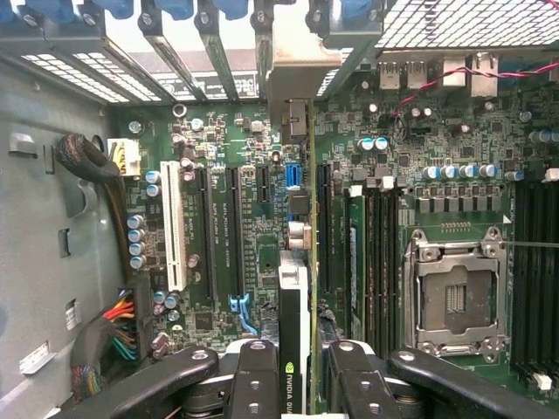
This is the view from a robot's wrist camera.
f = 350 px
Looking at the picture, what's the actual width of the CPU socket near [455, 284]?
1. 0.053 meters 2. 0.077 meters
2.
